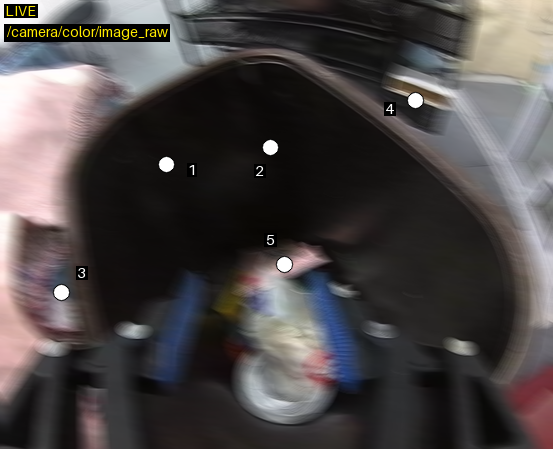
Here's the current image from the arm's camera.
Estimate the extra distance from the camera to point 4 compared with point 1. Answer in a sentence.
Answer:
Depth-wise, point 4 exceeds point 1 by 11.1 cm.
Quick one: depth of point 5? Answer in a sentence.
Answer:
The distance from the camera to point 5 is 35.1 cm.
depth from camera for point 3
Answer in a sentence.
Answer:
The camera's distance to point 3 comes out to 11.9 cm.
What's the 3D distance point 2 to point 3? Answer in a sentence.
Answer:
Point 2 and point 3 are 23.2 cm apart.
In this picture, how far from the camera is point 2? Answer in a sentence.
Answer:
The scene depth at point 2 is 28.5 cm.
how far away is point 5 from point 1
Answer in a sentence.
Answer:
The segment joining point 1 and point 5 has a length of 18.5 cm.
